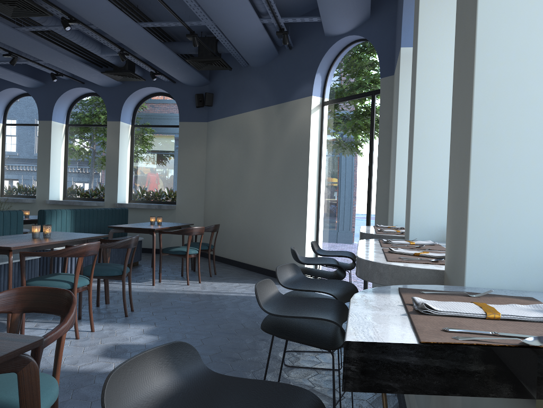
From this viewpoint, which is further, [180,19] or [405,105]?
[180,19]

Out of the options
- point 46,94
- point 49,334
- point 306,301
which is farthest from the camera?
point 46,94

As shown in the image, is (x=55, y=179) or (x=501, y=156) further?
(x=55, y=179)

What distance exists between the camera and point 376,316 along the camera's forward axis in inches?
35.6

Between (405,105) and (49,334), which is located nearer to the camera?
(49,334)

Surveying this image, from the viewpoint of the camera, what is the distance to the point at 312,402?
1110 millimetres

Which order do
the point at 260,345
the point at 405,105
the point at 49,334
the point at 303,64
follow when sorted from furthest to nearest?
the point at 303,64
the point at 405,105
the point at 260,345
the point at 49,334

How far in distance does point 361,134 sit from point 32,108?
26.7 feet

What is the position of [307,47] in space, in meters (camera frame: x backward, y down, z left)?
(-6.73, -2.23, -0.51)

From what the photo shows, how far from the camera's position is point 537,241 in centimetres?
125

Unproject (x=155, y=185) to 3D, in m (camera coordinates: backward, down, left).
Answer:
(-10.12, -0.39, 2.50)

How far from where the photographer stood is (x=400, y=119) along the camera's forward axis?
4425 millimetres

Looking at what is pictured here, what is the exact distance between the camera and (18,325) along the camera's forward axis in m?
2.03

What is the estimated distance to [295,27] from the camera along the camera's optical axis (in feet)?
22.9

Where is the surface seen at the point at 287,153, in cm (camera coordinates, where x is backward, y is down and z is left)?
(-706, -76, -24)

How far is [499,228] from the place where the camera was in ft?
4.17

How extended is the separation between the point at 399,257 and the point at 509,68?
0.82 m

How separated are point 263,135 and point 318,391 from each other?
520 cm

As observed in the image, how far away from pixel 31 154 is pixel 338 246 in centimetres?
786

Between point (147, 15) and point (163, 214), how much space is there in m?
3.94

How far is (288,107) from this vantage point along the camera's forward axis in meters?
7.08

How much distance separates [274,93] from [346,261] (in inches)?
115

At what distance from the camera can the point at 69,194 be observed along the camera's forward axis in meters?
10.5
